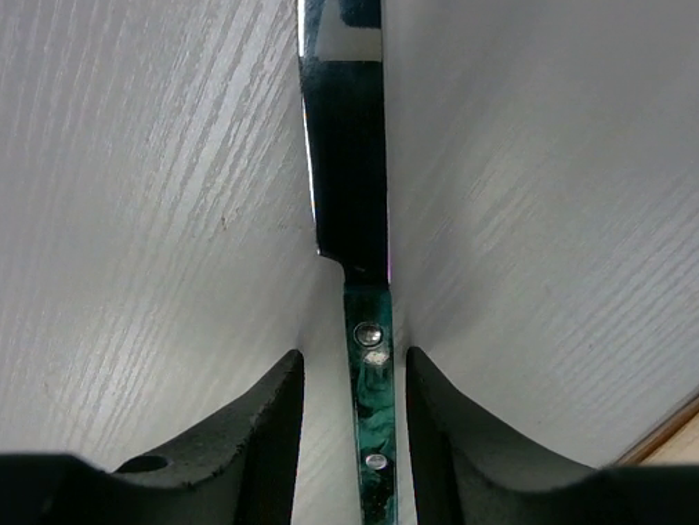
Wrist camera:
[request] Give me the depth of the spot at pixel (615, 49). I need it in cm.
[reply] 11.0 cm.
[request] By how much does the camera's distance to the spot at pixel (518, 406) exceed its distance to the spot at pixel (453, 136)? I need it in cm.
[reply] 3.6 cm.
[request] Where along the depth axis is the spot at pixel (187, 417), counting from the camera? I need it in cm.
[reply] 16.3 cm.
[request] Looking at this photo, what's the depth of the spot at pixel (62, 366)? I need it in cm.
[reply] 15.5 cm.
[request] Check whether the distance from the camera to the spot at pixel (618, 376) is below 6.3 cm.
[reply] Nope.
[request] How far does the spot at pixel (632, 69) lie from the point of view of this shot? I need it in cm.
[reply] 11.2 cm.
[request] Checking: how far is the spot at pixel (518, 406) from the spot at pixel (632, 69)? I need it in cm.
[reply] 9.4 cm.
